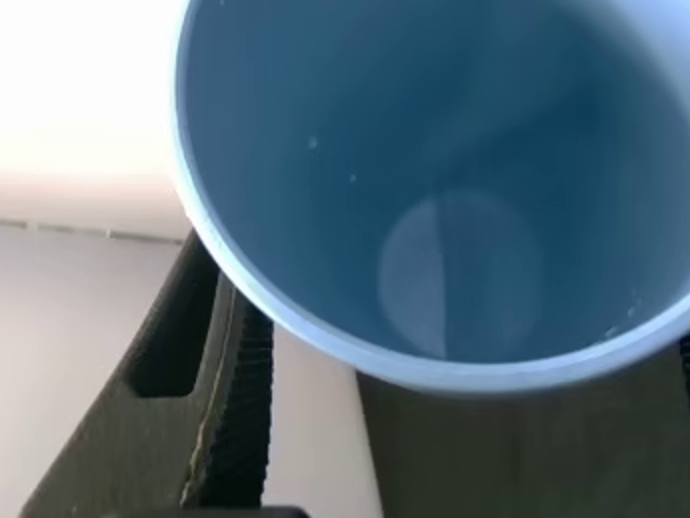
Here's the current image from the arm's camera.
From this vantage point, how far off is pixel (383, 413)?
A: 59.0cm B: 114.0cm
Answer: A: 59.0cm
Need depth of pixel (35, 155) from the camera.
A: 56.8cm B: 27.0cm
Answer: A: 56.8cm
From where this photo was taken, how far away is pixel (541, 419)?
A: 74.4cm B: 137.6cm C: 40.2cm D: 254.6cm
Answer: C: 40.2cm
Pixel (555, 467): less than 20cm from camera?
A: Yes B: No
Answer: B: No
